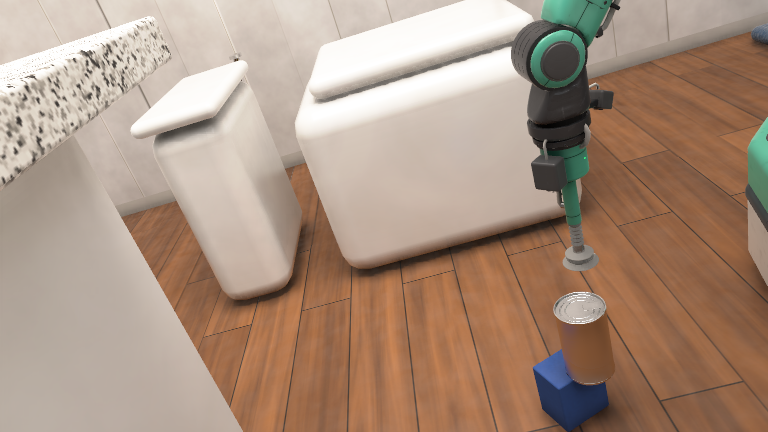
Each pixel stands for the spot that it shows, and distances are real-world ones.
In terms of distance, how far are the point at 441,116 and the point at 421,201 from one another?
7.68 inches

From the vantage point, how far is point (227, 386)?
46.74 inches

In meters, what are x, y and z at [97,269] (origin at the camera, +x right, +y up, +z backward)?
(-0.325, -0.061, -0.670)

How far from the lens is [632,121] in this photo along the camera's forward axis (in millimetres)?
1698

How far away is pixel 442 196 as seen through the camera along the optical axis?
129.0cm

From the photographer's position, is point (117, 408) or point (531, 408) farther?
point (531, 408)

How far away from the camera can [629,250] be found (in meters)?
1.189

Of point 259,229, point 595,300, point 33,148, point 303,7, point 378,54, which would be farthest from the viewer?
point 303,7

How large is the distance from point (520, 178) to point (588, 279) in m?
0.262

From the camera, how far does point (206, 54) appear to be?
2014mm

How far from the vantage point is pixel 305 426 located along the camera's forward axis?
102.8 cm

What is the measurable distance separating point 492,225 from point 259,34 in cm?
112.9

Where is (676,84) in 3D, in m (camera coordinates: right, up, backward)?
(0.907, 0.408, -1.834)

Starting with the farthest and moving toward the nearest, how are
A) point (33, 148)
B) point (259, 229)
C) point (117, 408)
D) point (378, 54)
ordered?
point (259, 229) > point (378, 54) > point (117, 408) > point (33, 148)

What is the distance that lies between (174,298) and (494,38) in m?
1.046

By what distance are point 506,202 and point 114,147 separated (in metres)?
1.528

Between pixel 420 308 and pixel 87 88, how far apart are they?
2.848 ft

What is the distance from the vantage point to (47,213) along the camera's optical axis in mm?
613

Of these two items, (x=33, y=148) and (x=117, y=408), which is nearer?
(x=33, y=148)

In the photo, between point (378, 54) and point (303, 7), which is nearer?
point (378, 54)

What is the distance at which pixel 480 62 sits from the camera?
46.67 inches

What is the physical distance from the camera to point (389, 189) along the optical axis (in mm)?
1278

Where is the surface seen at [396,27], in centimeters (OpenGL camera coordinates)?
(3.0, 45.7, -143.5)
